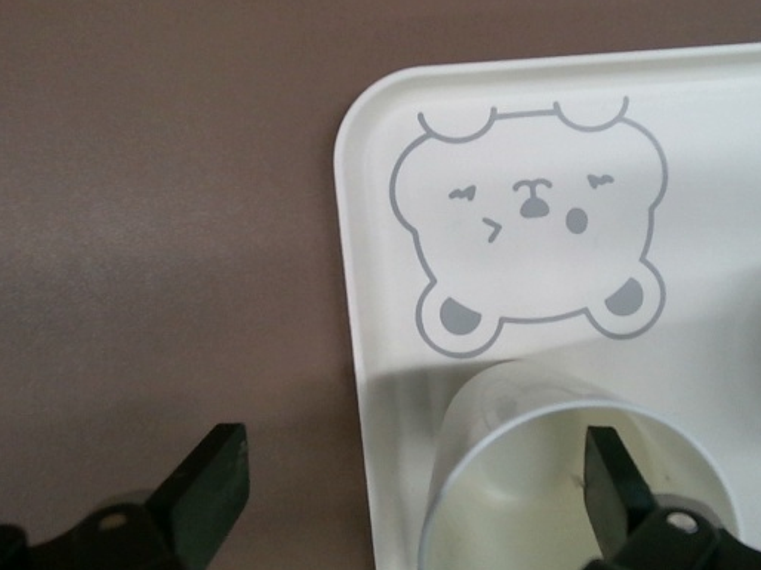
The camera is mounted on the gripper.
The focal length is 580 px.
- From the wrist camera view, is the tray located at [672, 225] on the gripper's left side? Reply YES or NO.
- NO
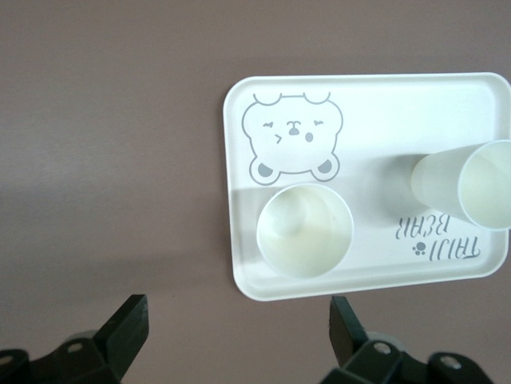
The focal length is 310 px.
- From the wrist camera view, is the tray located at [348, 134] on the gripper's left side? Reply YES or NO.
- NO
